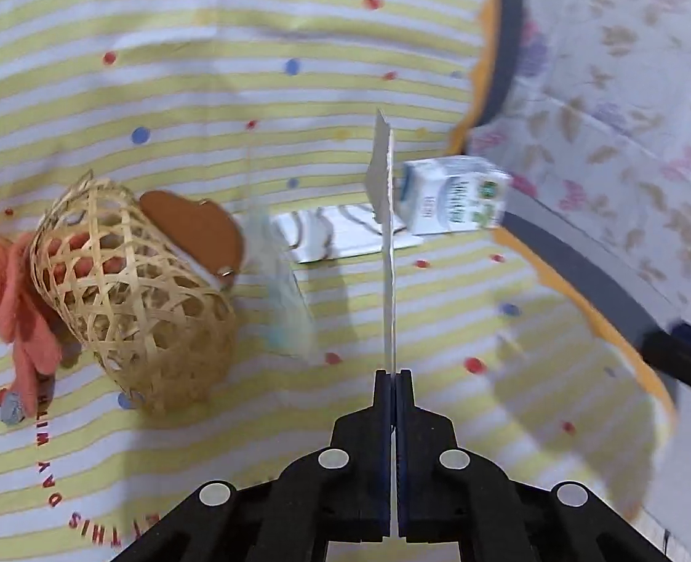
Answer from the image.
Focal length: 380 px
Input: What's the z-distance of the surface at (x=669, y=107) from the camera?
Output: Depth: 35.3 centimetres.
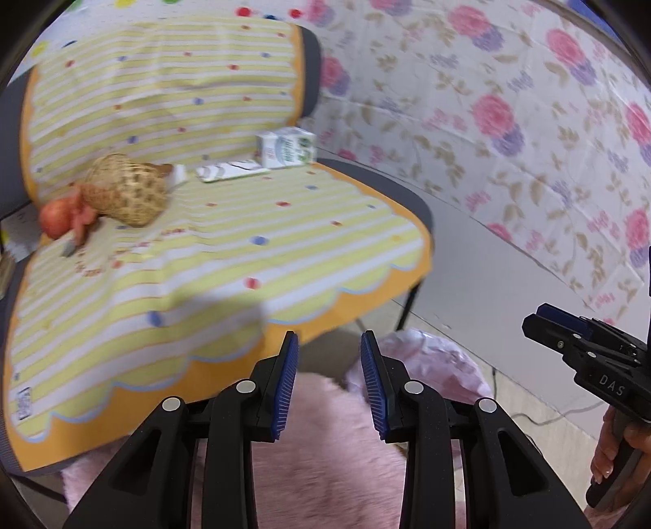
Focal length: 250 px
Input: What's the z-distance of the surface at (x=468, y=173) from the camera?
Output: Depth: 51.3 centimetres.
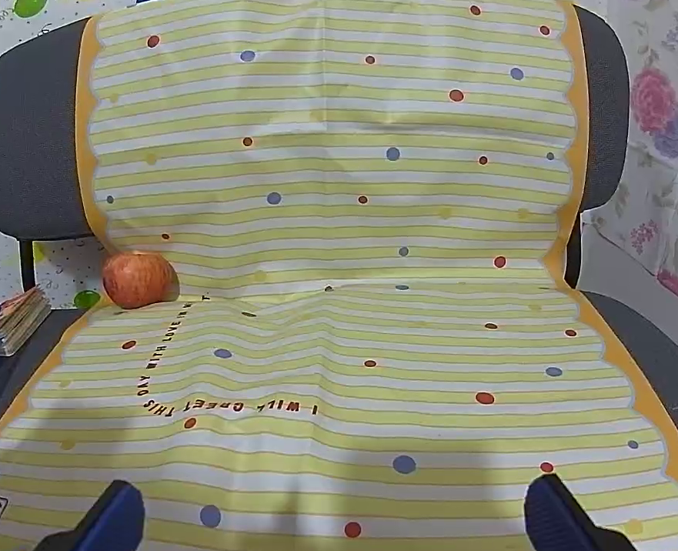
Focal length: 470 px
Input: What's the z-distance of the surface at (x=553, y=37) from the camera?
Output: Depth: 45.8 centimetres.
